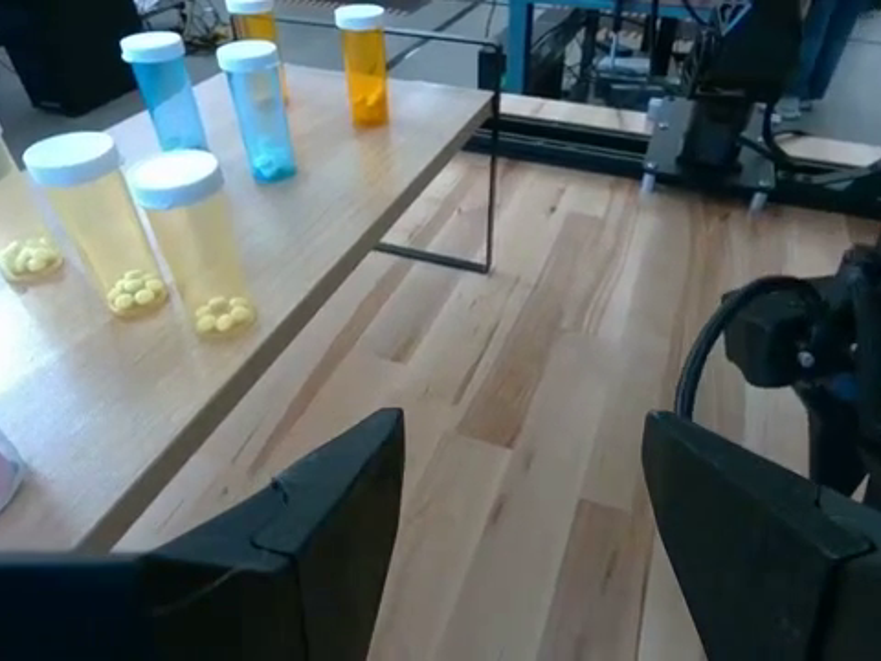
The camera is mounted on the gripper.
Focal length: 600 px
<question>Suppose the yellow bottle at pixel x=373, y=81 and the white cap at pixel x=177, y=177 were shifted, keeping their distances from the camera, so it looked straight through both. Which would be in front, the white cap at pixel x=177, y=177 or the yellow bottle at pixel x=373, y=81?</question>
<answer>The white cap.</answer>
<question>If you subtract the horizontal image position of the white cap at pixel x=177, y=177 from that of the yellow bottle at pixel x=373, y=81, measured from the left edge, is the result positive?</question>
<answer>Yes.</answer>
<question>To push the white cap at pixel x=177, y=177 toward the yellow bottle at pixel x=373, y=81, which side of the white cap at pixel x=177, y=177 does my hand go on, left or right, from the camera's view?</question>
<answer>Left.</answer>
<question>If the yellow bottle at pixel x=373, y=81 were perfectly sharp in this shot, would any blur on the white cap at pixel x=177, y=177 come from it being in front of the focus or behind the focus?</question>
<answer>In front of the focus.</answer>
